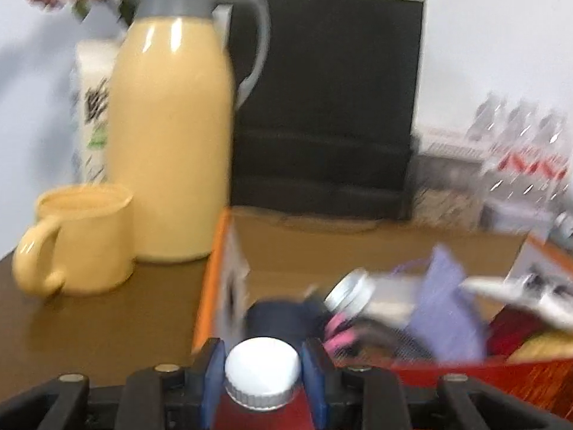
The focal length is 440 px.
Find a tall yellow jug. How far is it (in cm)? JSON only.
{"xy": [170, 147], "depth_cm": 42.1}
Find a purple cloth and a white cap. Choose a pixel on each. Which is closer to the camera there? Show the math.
Purple cloth: at (448, 307), depth: about 31.7 cm
White cap: at (262, 372), depth: about 13.1 cm
Comparison: 13.1 < 31.7
Answer: white cap
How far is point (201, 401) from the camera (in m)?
0.098
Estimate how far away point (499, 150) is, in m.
0.610
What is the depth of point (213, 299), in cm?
25.0
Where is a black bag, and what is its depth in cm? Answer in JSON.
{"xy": [327, 100], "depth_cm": 54.5}
